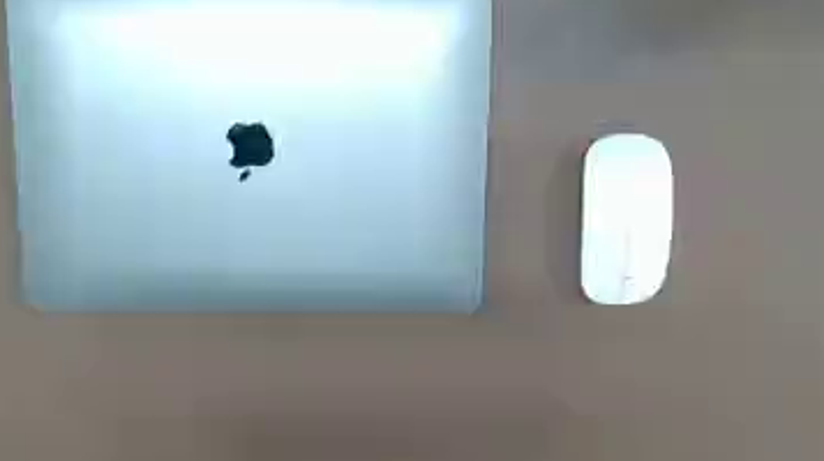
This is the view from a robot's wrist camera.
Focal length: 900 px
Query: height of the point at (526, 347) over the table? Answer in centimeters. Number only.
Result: 0.0
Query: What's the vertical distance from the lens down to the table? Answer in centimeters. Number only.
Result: 59.3
